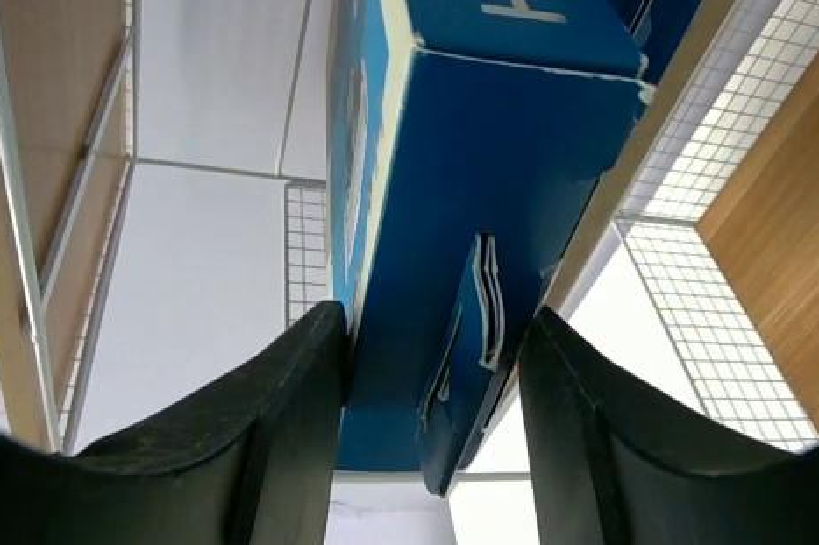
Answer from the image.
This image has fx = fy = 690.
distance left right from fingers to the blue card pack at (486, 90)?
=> Right 1.0 centimeters
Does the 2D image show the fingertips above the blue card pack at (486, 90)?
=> No
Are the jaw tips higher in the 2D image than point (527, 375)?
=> Yes
